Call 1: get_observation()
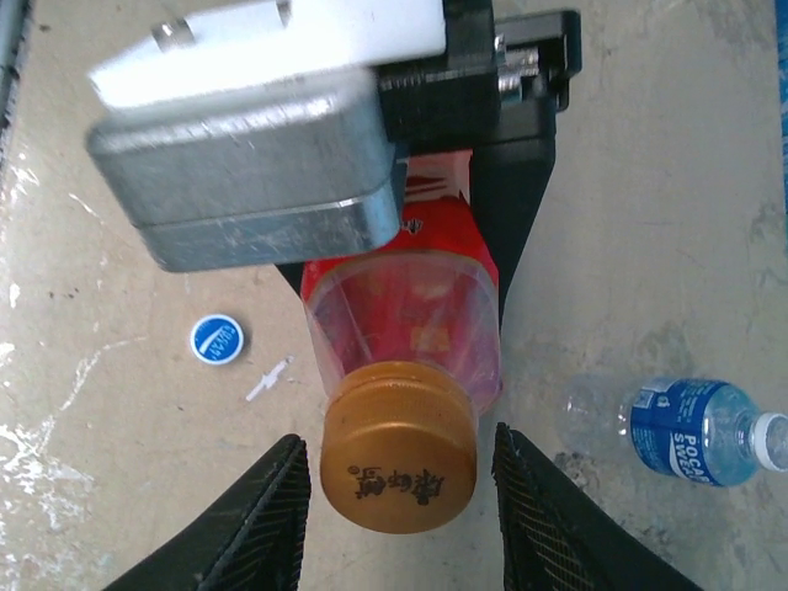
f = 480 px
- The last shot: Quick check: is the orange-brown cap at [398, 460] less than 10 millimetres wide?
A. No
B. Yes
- A
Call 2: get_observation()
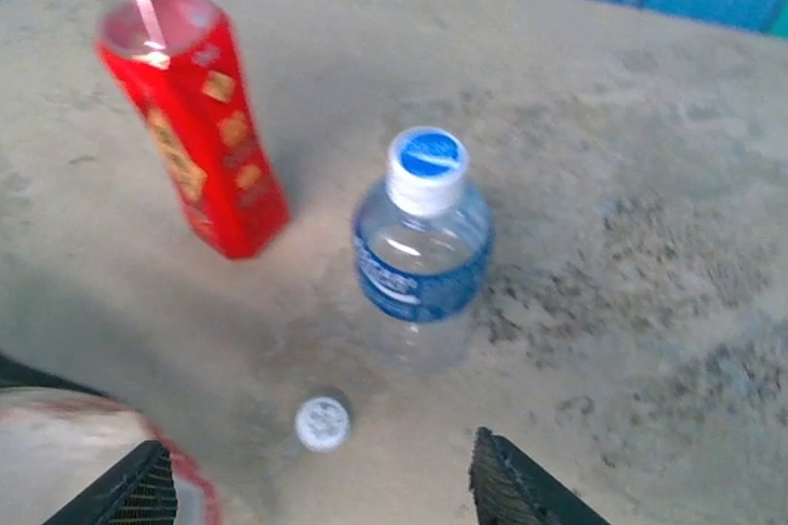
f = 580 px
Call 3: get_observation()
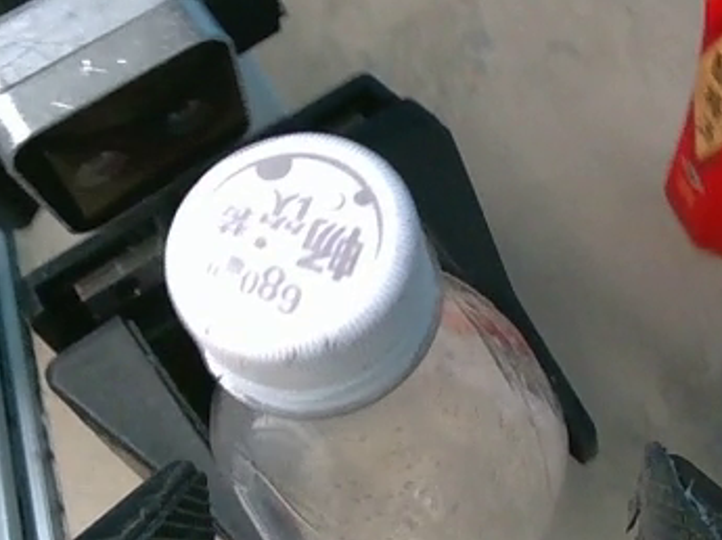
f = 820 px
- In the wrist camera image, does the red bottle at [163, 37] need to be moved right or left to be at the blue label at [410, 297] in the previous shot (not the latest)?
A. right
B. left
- A
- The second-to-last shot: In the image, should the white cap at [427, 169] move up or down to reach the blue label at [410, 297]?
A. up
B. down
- B
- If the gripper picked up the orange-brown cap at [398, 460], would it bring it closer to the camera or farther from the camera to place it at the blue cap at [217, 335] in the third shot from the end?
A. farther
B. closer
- A
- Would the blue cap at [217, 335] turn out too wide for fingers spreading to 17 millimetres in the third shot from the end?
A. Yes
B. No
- A
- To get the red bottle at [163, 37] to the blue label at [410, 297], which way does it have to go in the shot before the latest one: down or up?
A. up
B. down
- B
